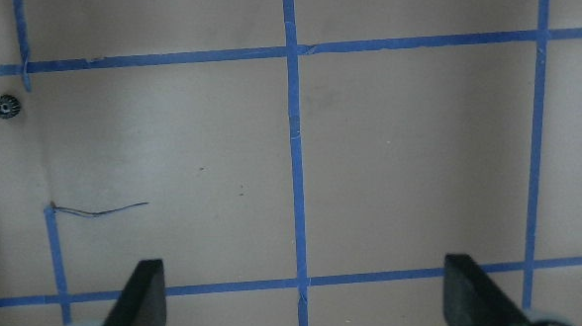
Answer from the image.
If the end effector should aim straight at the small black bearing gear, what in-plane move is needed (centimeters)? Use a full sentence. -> The lateral and vertical move bringing the gripper in line with the small black bearing gear is 25.8 centimetres to the left and 2.2 centimetres up.
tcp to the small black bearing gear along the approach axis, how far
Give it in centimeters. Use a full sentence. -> The forward distance from the fingertips along the approach axis to the small black bearing gear is 27.4 centimetres.
